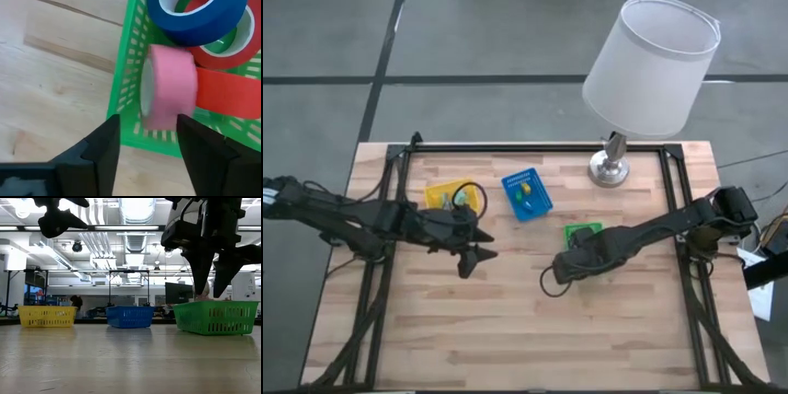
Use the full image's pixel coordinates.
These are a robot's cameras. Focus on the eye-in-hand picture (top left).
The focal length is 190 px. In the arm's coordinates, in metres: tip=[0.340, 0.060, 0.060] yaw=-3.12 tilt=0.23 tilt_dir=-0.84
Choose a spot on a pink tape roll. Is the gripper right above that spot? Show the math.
Pink tape roll: at (167, 94)
Going straight down, the gripper lands at: (157, 99)
Offset right in the picture: about 0.007 m
Offset up in the picture: about 0.018 m
Picture right, in the arm's axes = (cos(yaw), sin(yaw)) = (cos(-3.12), sin(-3.12)) = (-1.000, -0.022)
Picture up, in the arm's axes = (-sin(yaw), cos(yaw)) = (0.022, -1.000)
Move = offset right * picture right + offset up * picture up = 0.007 * (-1.000, -0.022) + 0.018 * (0.022, -1.000) = (-0.007, -0.018) m
Goal = tip + move = (0.340, 0.060) + (-0.007, -0.018) = (0.333, 0.042) m
Length of the move = sqrt((-0.007)^2 + (-0.018)^2) = 0.019 m
Lined up (within 0.02 m)? 0.019 < 0.02, so yes
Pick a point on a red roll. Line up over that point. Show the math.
Red roll: at (232, 94)
Going straight down, the gripper lands at: (157, 99)
Offset right in the picture: about 0.045 m
Offset up in the picture: about 0.018 m
Picture right, in the arm's axes = (cos(yaw), sin(yaw)) = (cos(-3.12), sin(-3.12)) = (-1.000, -0.022)
Picture up, in the arm's axes = (-sin(yaw), cos(yaw)) = (0.022, -1.000)
Move = offset right * picture right + offset up * picture up = 0.045 * (-1.000, -0.022) + 0.018 * (0.022, -1.000) = (-0.045, -0.019) m
Goal = tip + move = (0.340, 0.060) + (-0.045, -0.019) = (0.295, 0.041) m
Length of the move = sqrt((-0.045)^2 + (-0.019)^2) = 0.049 m
Lined up before moving (within 0.02 m)? 0.049 >= 0.02, so no
